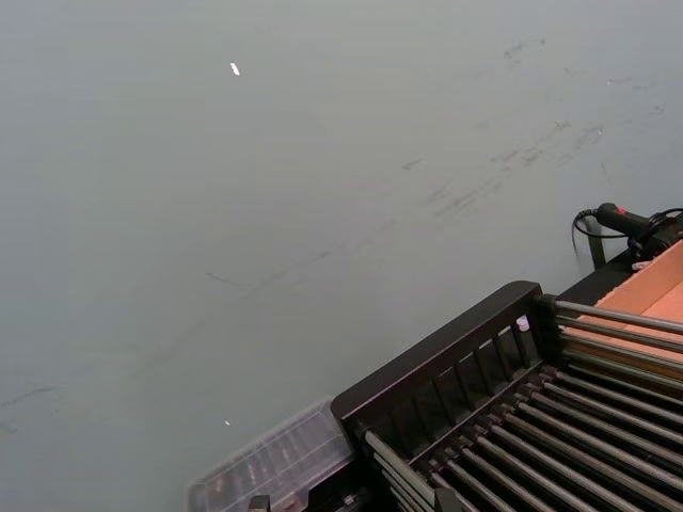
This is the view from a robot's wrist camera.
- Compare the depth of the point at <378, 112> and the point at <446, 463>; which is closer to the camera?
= point at <446, 463>
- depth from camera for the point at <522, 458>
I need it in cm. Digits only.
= 34.1
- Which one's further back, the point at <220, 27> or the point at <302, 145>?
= point at <302, 145>
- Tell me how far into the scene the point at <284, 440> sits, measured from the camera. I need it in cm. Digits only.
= 47.8
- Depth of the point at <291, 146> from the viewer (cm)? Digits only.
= 42.2
